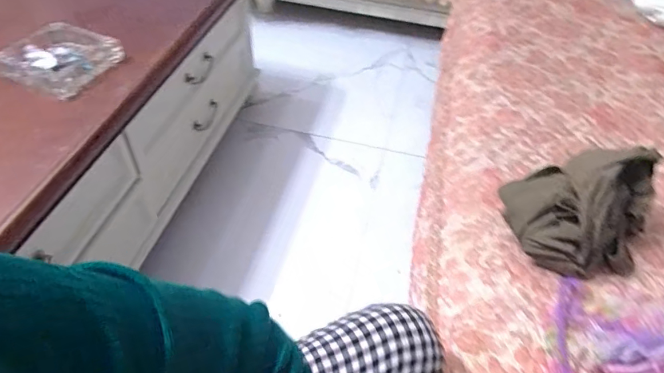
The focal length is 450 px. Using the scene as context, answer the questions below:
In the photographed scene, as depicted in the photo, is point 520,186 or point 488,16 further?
point 488,16

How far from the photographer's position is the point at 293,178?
1316 millimetres

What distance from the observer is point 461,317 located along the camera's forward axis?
0.597 meters

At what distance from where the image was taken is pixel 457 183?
2.528 feet

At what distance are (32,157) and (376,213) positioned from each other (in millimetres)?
797

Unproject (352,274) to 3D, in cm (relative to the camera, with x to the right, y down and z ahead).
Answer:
(5.1, 21.8, 111.8)

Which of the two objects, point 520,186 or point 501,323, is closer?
point 501,323

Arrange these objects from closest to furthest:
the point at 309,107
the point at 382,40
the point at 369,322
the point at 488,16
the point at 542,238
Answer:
1. the point at 369,322
2. the point at 542,238
3. the point at 488,16
4. the point at 309,107
5. the point at 382,40

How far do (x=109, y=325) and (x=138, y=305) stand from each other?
25mm

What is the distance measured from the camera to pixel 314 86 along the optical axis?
5.212 ft

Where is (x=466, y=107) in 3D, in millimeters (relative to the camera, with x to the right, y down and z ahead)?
(272, -159, 898)

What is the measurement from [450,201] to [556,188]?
0.179m

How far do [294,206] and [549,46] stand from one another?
2.504ft

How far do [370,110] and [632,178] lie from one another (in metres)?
0.991

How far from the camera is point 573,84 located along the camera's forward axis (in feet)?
3.111

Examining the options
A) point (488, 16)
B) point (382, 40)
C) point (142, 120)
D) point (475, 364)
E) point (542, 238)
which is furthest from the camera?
point (382, 40)

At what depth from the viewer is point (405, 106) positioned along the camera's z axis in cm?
158.4

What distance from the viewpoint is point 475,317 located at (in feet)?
1.937

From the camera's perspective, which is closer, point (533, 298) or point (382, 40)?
point (533, 298)

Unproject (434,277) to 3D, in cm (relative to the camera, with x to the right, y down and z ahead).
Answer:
(15.5, 13.7, 67.9)

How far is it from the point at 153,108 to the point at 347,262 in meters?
0.578

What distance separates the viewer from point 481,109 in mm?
879

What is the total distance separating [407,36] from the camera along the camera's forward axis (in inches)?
69.67
